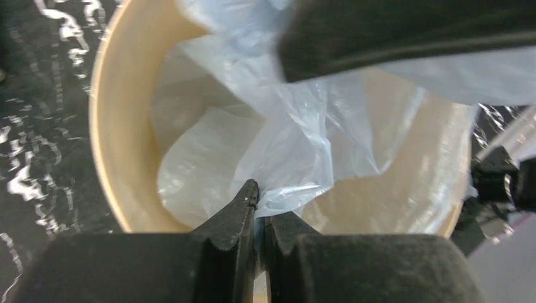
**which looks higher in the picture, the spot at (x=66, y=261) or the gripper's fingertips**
In the picture, the gripper's fingertips appear higher than the spot at (x=66, y=261).

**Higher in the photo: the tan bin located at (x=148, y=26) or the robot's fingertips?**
The tan bin located at (x=148, y=26) is higher in the photo.

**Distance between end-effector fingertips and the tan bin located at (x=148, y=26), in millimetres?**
That's about 113 mm.

